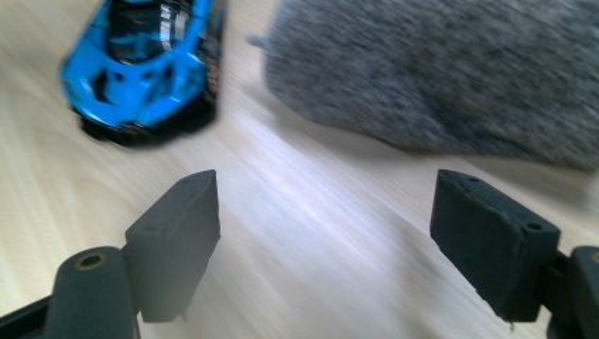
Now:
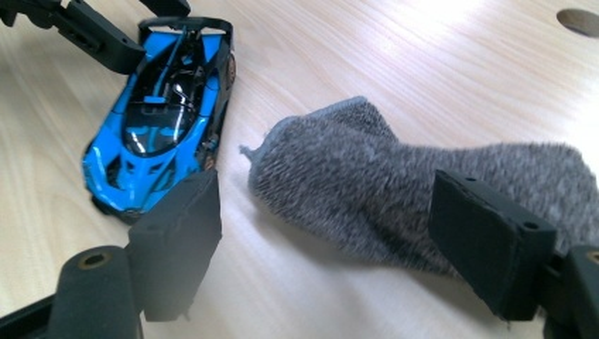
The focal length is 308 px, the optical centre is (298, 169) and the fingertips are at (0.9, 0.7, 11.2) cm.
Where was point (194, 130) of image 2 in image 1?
[190, 32]
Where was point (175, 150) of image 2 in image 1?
[171, 55]
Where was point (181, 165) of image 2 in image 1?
[180, 68]
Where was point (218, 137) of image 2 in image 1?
[219, 43]
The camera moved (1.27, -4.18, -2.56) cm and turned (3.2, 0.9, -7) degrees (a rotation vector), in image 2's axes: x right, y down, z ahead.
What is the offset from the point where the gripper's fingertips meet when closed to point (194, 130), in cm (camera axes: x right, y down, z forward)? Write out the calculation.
In image 1: (190, 32)
Lens distortion: small
Corrected for the turn = (190, 32) rotated by (-3.2, -0.9, 7) degrees = (203, 39)
Disparity in y = 39 - 130 = -91 px
Pixels from centre = 39 - 169 = -130 px
Depth = (focal length · move down - pixels from centre · move ahead) / disparity = (308 · (-4.18) - (-130) · (-2.56)) / (-91) = (-1287.44 - 332.8) / (-91) = -1620.24 / (-91) = 17.8 cm
Right of the camera = (x - centre x) · depth / focal length = (194 - 298) · 17.8 / 308 = -6.0 cm
Down from the camera = (y - centre y) · depth / focal length = (130 - 169) · 17.8 / 308 = -2.3 cm
From the fingertips = (right, down, depth) - fingertips = (-6.0, -2.3, 17.8) - (0.9, 0.7, 11.2) = (-6.9, -3.0, 6.6) cm
Would closing now pinch that exact spot? no
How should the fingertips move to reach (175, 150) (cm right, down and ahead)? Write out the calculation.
In image 1: (171, 55)
Lens distortion: small
Corrected for the turn = (171, 55) rotated by (-3.2, -0.9, 7) degrees = (182, 59)
Disparity in y = 59 - 150 = -91 px
Pixels from centre = 59 - 169 = -110 px
Depth = (focal length · move down - pixels from centre · move ahead) / disparity = (308 · (-4.18) - (-110) · (-2.56)) / (-91) = (-1287.44 - 281.6) / (-91) = -1569.04 / (-91) = 17.2 cm
Right of the camera = (x - centre x) · depth / focal length = (175 - 298) · 17.2 / 308 = -6.9 cm
Down from the camera = (y - centre y) · depth / focal length = (150 - 169) · 17.2 / 308 = -1.1 cm
From the fingertips = (right, down, depth) - fingertips = (-6.9, -1.1, 17.2) - (0.9, 0.7, 11.2) = (-7.8, -1.8, 6.0) cm
Would closing now pinch that exact spot? no
